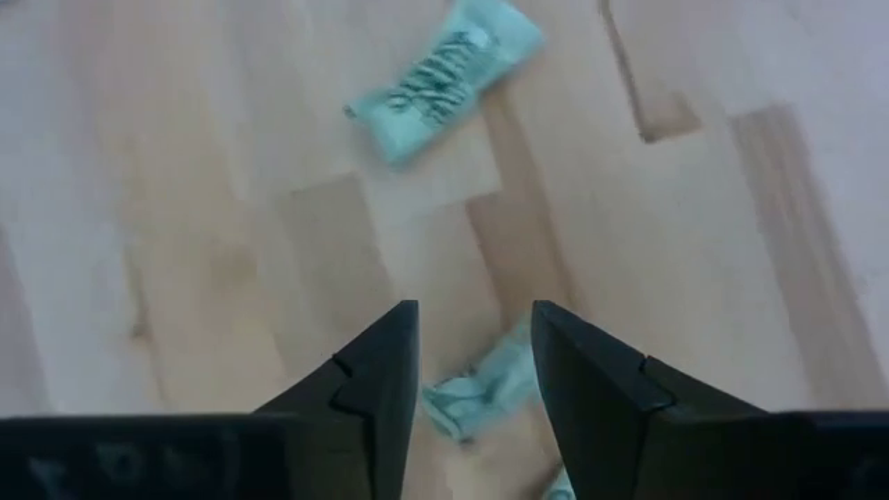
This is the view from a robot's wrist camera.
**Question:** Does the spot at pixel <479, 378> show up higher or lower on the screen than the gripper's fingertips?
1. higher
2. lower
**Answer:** 2.

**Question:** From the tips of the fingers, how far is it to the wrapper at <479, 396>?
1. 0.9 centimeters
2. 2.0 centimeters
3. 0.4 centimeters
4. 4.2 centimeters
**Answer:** 4.

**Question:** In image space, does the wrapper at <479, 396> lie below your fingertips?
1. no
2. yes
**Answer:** 2.

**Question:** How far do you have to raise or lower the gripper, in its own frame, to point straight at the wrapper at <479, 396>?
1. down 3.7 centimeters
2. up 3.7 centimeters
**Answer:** 1.

